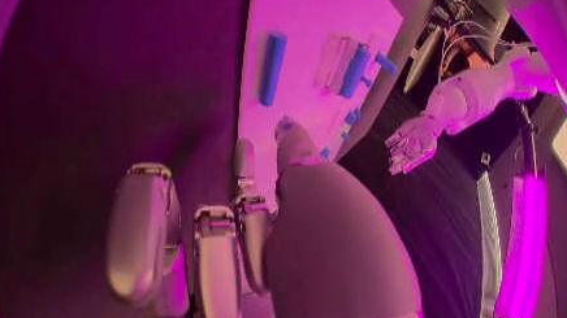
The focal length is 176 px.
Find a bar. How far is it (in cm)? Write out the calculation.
Position in the image: (273, 67)
Edges: (265, 105), (278, 34)
Size in pixels = √((278 - 265)² + (105 - 34)²) = 72 px
True size ≈ 4.7 cm
Depth = focal length × true size / size in pixels = 176 × 4.7 / 72 = 11.5 cm
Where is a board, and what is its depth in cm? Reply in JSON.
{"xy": [313, 6], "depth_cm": 12.0}
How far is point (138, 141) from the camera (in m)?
0.093
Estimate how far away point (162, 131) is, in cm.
10.2
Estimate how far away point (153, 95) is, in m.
0.083
